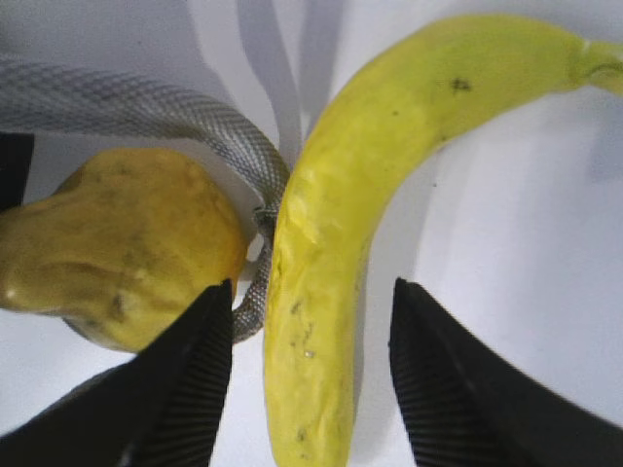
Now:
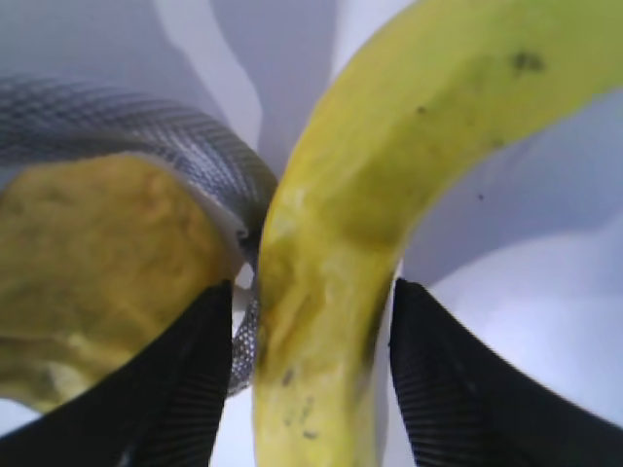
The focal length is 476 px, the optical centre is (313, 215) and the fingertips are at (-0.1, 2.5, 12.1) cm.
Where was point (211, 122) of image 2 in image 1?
[246, 120]
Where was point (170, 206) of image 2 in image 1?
[204, 186]
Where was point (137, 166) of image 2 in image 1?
[178, 156]
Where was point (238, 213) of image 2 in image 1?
[259, 190]
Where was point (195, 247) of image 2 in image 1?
[222, 216]
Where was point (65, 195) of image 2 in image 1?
[131, 170]
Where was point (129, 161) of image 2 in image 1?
[173, 151]
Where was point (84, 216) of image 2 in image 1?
[145, 186]
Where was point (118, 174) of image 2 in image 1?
[166, 159]
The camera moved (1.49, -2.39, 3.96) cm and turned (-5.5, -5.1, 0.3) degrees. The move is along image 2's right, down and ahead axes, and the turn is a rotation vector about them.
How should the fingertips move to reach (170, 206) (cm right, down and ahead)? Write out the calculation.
Same point in image 1: (204, 186)
Lens distortion: small
Corrected for the turn = (204, 186) rotated by (5.5, 5.1, -0.3) degrees = (247, 141)
Parallax in x = 247 - 170 = 77 px
Pixels from centre = 247 - 313 = -66 px
Depth = (focal length · move right - pixels from centre · move ahead) / parallax = (476 · 1.49 - (-66) · 3.96) / 77 = (709.24 - (-261.36)) / 77 = 970.6 / 77 = 12.6 cm
Right of the camera = (x - centre x) · depth / focal length = (170 - 313) · 12.6 / 476 = -3.8 cm
Down from the camera = (y - centre y) · depth / focal length = (206 - 215) · 12.6 / 476 = -0.2 cm
Offset = (right, down, depth) - fingertips = (-3.8, -0.2, 12.6) - (-0.1, 2.5, 12.1) = (-3.7, -2.7, 0.5) cm
Would the fingertips close on that exact spot? no
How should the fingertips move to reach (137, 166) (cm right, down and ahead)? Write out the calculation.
Same point in image 1: (178, 156)
Lens distortion: small
Corrected for the turn = (178, 156) rotated by (5.5, 5.1, -0.3) degrees = (221, 111)
Parallax in x = 221 - 137 = 84 px
Pixels from centre = 221 - 313 = -92 px
Depth = (focal length · move right - pixels from centre · move ahead) / parallax = (476 · 1.49 - (-92) · 3.96) / 84 = (709.24 - (-364.32)) / 84 = 1073.56 / 84 = 12.8 cm
Right of the camera = (x - centre x) · depth / focal length = (137 - 313) · 12.8 / 476 = -4.7 cm
Down from the camera = (y - centre y) · depth / focal length = (166 - 215) · 12.8 / 476 = -1.3 cm
Offset = (right, down, depth) - fingertips = (-4.7, -1.3, 12.8) - (-0.1, 2.5, 12.1) = (-4.6, -3.8, 0.7) cm
Would the fingertips close on that exact spot? no
